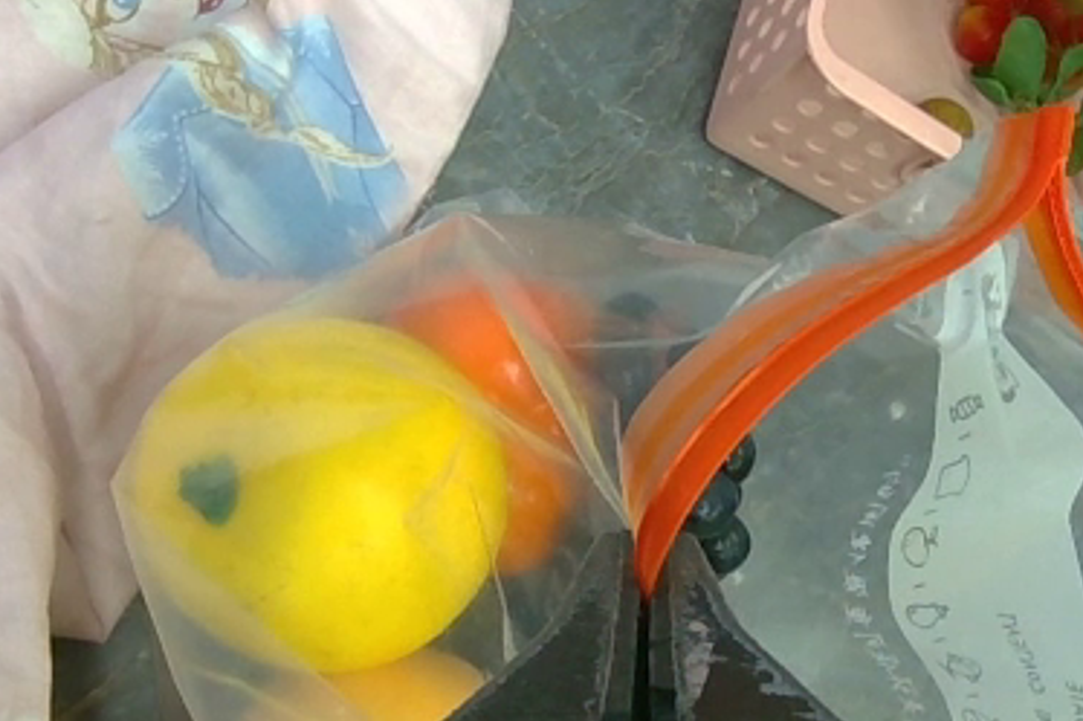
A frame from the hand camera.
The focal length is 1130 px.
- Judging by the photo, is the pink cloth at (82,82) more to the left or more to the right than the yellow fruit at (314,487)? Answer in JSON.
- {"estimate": "left"}
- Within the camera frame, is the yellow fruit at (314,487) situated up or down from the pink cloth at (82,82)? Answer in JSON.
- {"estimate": "down"}
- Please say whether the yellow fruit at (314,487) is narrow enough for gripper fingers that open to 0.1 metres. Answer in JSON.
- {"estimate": true}
